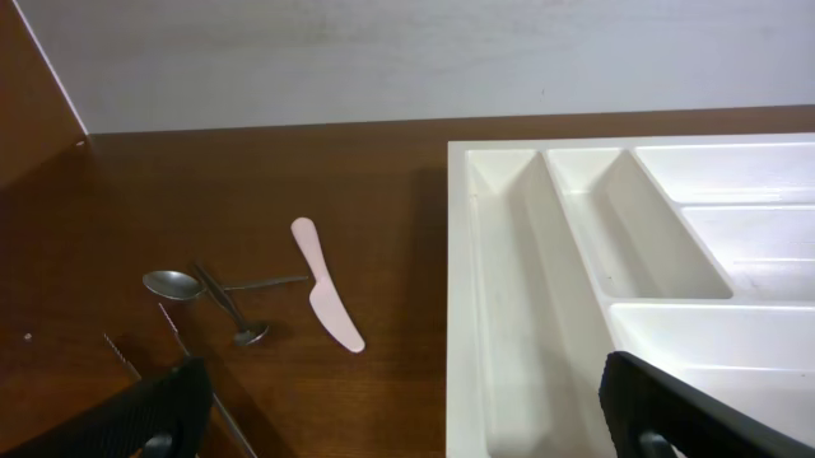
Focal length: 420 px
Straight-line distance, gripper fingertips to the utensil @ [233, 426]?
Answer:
20.1 cm
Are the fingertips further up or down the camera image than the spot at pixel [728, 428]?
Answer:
Up
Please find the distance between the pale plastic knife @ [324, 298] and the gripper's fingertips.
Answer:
24.3 cm
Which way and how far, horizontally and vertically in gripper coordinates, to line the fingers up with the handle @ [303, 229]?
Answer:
Left: 10.3 cm and down: 10.5 cm
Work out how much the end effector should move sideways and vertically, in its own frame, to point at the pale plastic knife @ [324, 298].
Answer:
Left: 6.8 cm and down: 12.1 cm
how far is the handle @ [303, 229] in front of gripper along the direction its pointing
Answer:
29.1 cm
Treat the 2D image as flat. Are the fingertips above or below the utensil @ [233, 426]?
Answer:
Above
